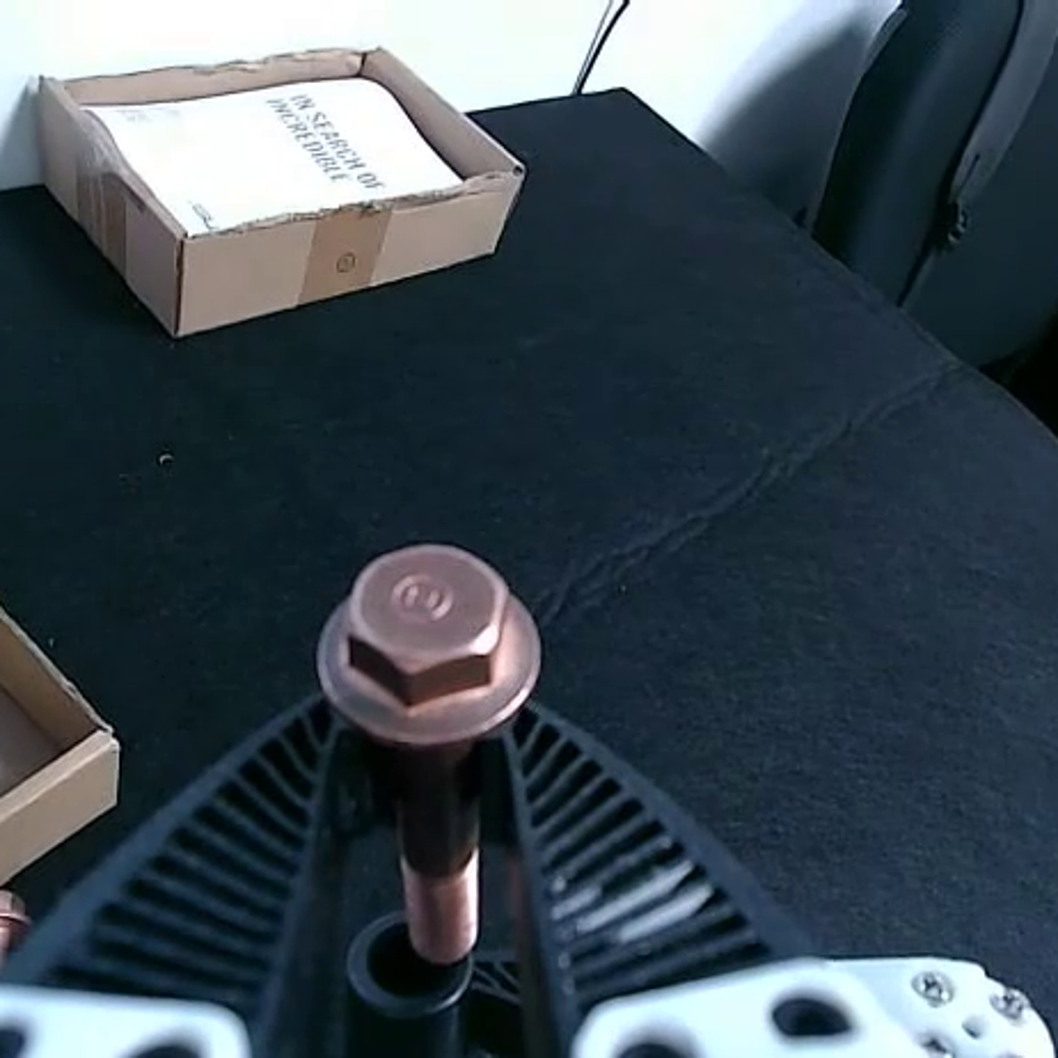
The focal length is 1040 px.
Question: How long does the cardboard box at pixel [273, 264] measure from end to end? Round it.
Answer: The longest measurement of the cardboard box at pixel [273, 264] is around 8 inches.

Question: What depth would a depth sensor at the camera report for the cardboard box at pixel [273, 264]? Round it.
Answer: The image puts the cardboard box at pixel [273, 264] at a depth of 17 inches.

